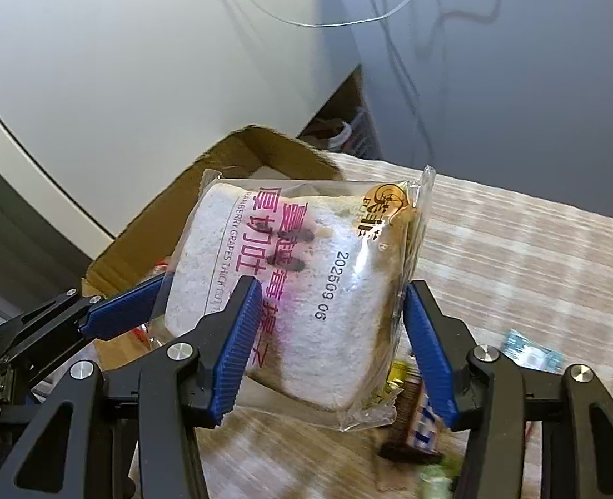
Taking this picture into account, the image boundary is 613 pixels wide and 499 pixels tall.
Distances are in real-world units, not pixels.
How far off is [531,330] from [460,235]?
97mm

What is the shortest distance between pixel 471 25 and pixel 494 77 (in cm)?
11.6

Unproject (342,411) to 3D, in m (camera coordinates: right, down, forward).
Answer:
(0.011, 0.056, 0.108)

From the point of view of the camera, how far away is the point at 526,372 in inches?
2.72

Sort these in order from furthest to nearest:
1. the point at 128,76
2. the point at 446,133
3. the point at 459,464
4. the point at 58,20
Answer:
the point at 446,133
the point at 128,76
the point at 58,20
the point at 459,464

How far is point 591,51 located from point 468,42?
0.24m

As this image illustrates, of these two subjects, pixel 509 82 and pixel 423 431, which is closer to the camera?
pixel 423 431

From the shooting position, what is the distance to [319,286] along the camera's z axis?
0.12 meters

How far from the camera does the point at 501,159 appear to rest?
0.69 meters

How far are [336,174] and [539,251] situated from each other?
17.2cm

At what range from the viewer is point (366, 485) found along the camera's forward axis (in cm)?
18.5

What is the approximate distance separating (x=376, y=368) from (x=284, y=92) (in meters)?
0.56

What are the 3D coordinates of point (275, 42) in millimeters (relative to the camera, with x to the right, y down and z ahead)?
(-57, -350, 507)

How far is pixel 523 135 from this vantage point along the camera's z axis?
0.59 m

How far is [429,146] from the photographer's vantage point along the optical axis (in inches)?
31.46

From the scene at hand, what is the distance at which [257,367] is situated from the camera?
12.1 centimetres

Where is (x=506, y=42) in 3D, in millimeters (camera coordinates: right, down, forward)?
(358, -359, 452)

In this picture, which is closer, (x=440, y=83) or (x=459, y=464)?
(x=459, y=464)

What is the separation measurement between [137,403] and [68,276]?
1.840 ft

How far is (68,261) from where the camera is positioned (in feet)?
1.57

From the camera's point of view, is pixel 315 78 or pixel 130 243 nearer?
pixel 130 243

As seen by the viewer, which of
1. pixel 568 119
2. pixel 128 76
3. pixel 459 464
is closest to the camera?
pixel 459 464

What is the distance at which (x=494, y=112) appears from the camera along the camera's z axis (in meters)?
0.60
